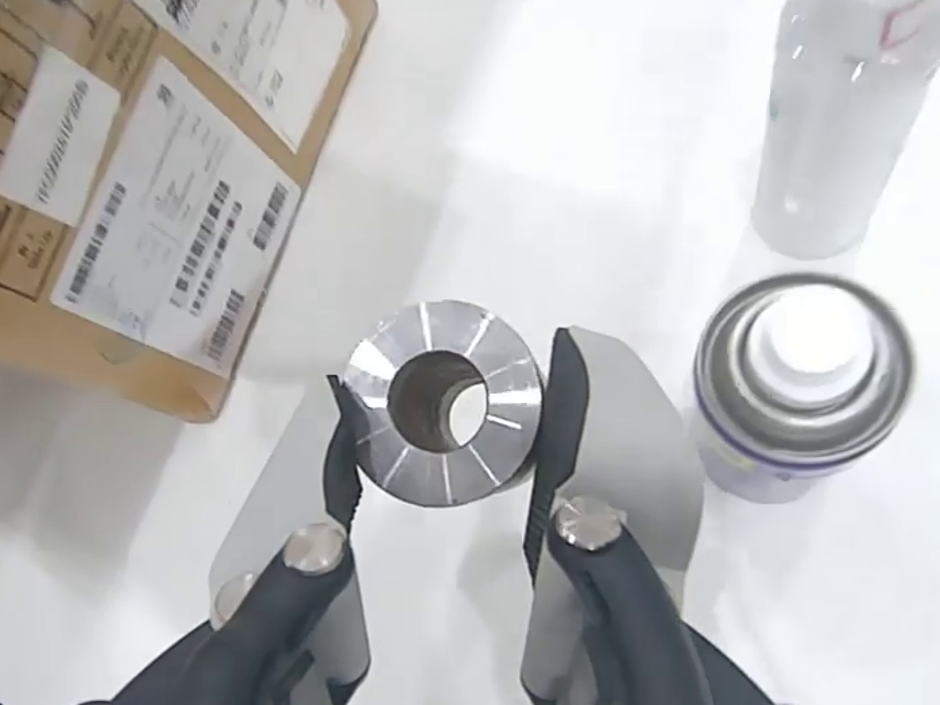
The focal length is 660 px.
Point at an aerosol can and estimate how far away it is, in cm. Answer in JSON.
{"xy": [800, 413], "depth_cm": 13.4}
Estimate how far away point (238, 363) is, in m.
0.32
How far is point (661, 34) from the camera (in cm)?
27.8
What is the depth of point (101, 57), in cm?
21.2
